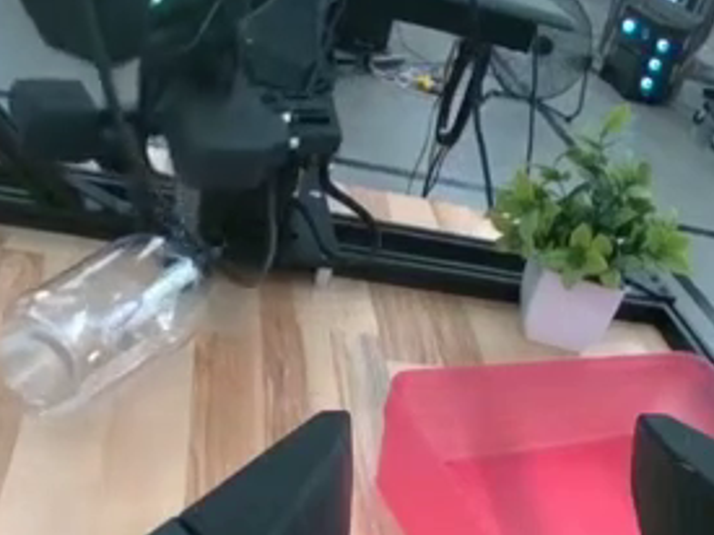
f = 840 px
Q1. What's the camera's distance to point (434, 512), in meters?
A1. 0.438 meters.

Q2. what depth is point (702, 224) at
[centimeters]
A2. 365.3 centimeters.

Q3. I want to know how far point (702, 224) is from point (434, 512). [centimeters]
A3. 355.7 centimeters.

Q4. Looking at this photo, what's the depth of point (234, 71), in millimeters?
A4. 530 millimeters.

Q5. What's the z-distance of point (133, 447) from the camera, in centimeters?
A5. 48.1 centimeters.

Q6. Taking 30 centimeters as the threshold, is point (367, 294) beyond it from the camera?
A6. Yes.

